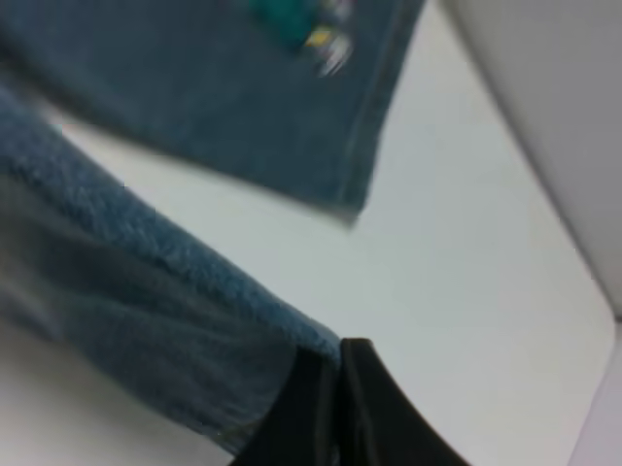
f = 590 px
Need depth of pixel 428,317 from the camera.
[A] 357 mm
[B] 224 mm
[A]
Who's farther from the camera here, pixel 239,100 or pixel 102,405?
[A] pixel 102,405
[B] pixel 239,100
[B]
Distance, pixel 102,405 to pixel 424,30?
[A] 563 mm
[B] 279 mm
[B]
